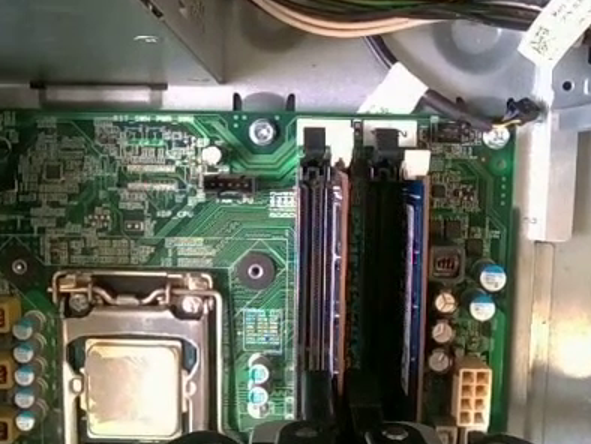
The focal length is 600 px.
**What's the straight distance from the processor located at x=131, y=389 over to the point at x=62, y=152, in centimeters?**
7.7 cm.

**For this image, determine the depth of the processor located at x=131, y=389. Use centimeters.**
18.7 cm.

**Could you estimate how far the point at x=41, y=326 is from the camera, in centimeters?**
18.7 cm.

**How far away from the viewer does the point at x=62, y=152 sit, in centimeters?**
18.3 cm.

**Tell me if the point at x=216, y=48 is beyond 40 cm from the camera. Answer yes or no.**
No.

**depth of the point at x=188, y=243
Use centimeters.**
18.6 cm.

